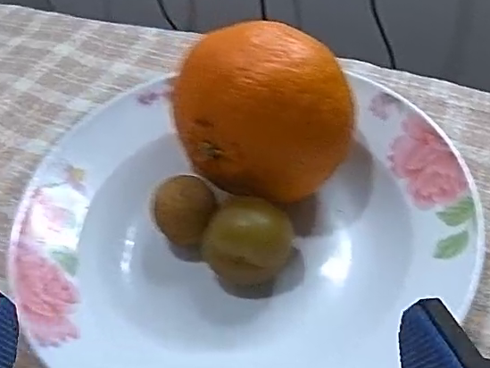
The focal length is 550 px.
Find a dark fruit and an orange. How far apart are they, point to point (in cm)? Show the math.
Dark fruit: pixel (247, 240), depth ≈ 19.2 cm
Orange: pixel (262, 104), depth ≈ 18.9 cm
Offset in the image plane ≈ 4.8 cm
Depth offset = 19.2 − 18.9 = 0.3 cm
Total distance = √(offset in the image plane² + depth offset²) = √(4.8² + 0.3²) = 4.8 cm
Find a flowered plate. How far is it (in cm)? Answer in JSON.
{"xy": [173, 354], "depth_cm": 18.8}
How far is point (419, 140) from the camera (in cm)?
21.6
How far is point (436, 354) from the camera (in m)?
0.091
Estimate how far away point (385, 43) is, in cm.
48.5
